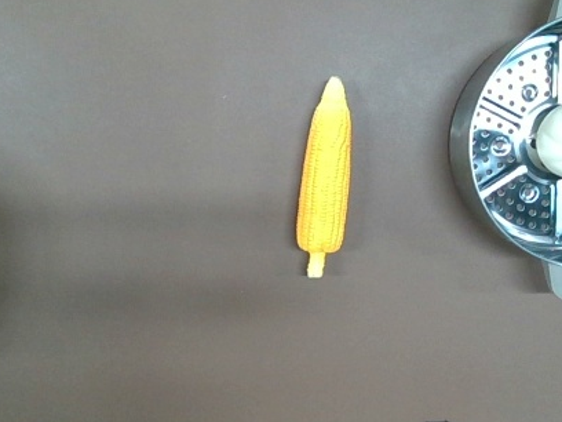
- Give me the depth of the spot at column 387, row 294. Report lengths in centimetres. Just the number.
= 59.4
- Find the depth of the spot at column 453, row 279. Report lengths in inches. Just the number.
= 23.1
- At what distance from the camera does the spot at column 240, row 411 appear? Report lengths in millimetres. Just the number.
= 627
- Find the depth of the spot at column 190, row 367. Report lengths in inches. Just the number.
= 24.5
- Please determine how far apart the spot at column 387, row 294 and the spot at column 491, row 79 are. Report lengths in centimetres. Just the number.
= 25.2
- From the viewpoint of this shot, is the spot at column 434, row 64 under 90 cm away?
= Yes.
